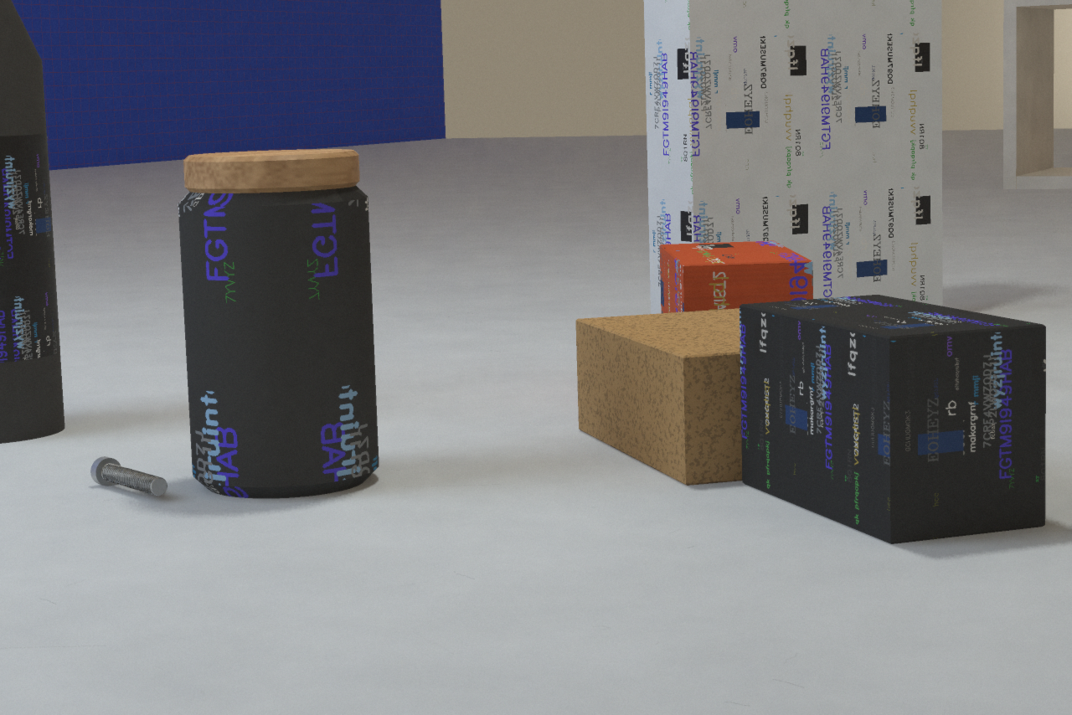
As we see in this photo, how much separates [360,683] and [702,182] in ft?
2.394

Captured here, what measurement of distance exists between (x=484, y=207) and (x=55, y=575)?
6.755ft

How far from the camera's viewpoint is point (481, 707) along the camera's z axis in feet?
1.825

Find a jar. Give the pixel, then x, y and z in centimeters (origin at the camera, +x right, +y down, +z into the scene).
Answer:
[278,322], at (-10.5, -1.4, 83.2)

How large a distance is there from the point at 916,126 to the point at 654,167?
0.184m

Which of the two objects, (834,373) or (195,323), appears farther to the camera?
(195,323)

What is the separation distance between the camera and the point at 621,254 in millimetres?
1966

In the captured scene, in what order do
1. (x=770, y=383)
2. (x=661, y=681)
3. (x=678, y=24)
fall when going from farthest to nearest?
(x=678, y=24) > (x=770, y=383) > (x=661, y=681)

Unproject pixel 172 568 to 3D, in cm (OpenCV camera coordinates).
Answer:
(-13.0, 7.6, 72.9)

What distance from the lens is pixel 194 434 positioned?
860 millimetres

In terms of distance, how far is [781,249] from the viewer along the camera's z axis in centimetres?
109.7

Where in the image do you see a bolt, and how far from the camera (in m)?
(126, 477), 0.864 m

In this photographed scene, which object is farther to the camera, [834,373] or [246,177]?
[246,177]

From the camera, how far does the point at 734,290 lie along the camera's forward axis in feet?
3.385

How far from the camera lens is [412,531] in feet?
2.552

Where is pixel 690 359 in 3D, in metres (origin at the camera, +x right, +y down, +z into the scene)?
(0.064, 0.001, 0.841)

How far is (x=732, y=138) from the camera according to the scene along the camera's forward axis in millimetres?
1274

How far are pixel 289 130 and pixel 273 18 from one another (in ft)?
0.974

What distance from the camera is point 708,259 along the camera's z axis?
1056mm
